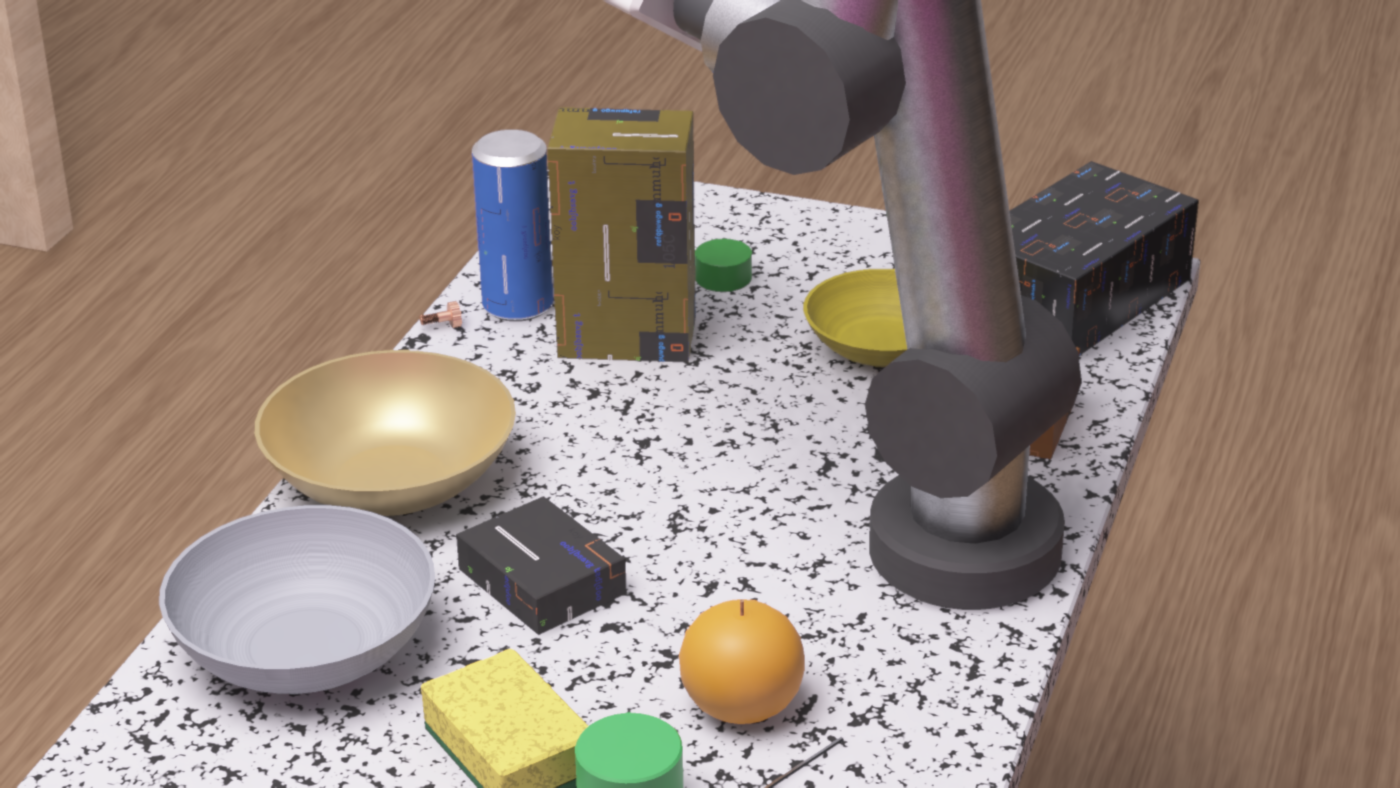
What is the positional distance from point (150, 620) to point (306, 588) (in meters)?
1.155

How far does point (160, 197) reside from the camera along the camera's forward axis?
136.77 inches

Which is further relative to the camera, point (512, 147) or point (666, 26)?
point (512, 147)

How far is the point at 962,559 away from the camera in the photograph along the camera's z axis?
154.3cm

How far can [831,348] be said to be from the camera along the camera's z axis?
1.786 metres

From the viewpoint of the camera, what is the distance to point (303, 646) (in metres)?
1.527

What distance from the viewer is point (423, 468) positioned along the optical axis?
1.688 meters

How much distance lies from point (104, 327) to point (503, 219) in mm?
1501

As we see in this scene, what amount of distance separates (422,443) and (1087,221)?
510 millimetres

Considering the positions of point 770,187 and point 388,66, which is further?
point 388,66

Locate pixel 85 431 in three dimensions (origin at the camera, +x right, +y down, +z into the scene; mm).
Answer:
(-723, 44, 2978)

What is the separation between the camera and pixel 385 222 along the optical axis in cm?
340.7

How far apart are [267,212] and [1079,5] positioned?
4.465ft

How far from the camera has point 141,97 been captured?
3.742 meters

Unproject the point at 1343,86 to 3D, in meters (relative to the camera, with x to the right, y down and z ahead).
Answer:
(0.950, -0.454, 3.735)

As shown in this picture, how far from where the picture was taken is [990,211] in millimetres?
1463

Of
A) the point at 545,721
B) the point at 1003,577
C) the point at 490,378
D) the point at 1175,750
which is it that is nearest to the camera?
the point at 545,721
